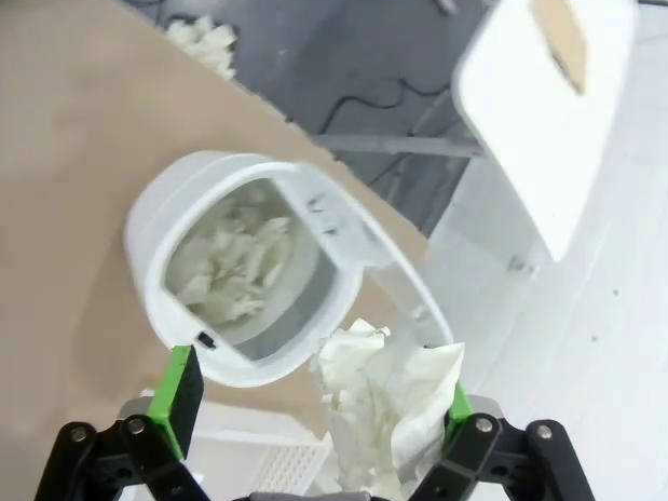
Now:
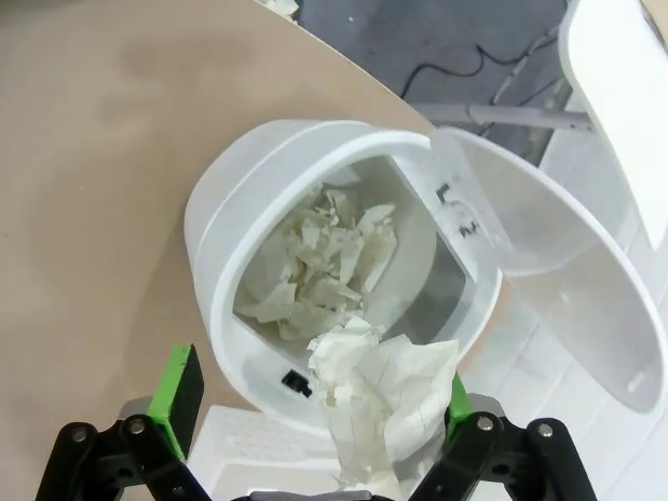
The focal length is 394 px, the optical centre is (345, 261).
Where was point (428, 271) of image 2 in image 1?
[313, 269]
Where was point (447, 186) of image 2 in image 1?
[315, 200]
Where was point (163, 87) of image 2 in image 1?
[115, 121]
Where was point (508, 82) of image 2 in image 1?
[428, 114]
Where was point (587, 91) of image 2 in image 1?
[480, 127]
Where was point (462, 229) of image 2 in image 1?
[327, 231]
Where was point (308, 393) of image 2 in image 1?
[213, 347]
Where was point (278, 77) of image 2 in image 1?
[204, 116]
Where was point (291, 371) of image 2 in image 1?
[202, 333]
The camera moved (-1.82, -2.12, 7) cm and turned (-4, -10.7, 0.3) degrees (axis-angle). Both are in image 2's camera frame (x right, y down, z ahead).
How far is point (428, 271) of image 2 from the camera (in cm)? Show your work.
In image 1: (313, 269)
Lens distortion: small
With the camera's turn undone = (313, 269) rotated by (4, 10.7, -0.3) degrees = (387, 241)
Disparity in x = 387 - 428 = -41 px
Pixels from centre = 387 - 345 = 42 px
Depth = (focal length × move right - pixels from centre × move ahead) / disparity = (394 × (-1.82) - 42 × 7) / (-41) = (-717.08 - 294) / (-41) = -1011.08 / (-41) = 24.7 cm
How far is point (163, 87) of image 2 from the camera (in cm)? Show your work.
In image 1: (115, 121)
Lens distortion: too large to triangulate
Depth ≈ 20.5 cm
